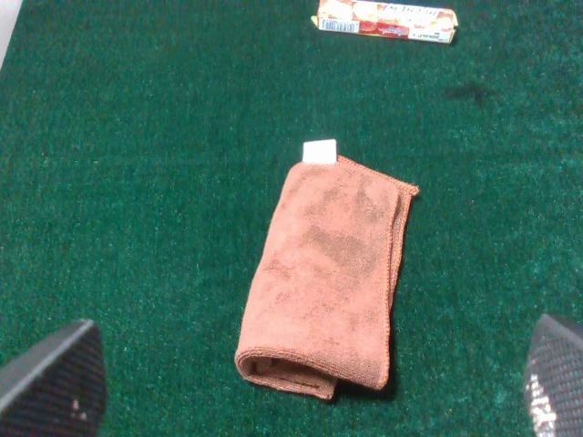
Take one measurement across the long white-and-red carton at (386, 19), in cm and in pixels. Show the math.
Real size ~ 13.2 cm
Opposite edges: (317, 13), (457, 27)
Size in pixels = sqrt((457 - 317)**2 + (27 - 13)**2) = 141 px
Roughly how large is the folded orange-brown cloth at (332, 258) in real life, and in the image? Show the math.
Real size ~ 17.5 cm
Opposite edges: (306, 394), (352, 161)
Size in pixels = sqrt((352 - 306)**2 + (394 - 161)**2) = 237 px
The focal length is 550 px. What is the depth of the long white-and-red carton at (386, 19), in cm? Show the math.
Depth = focal length * real size / size in pixels = 550 * 13.2 / 141 = 51.5 cm
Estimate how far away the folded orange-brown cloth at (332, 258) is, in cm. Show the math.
Depth = focal length * real size / size in pixels = 550 * 17.5 / 237 = 40.6 cm
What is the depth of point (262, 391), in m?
0.361
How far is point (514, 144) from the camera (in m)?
0.466
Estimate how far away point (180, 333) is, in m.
0.382
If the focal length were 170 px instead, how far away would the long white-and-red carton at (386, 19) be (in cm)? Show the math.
Depth = focal length * real size / size in pixels = 170 * 13.2 / 141 = 15.9 cm
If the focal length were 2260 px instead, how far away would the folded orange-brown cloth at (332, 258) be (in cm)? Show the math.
Depth = focal length * real size / size in pixels = 2260 * 17.5 / 237 = 166.9 cm
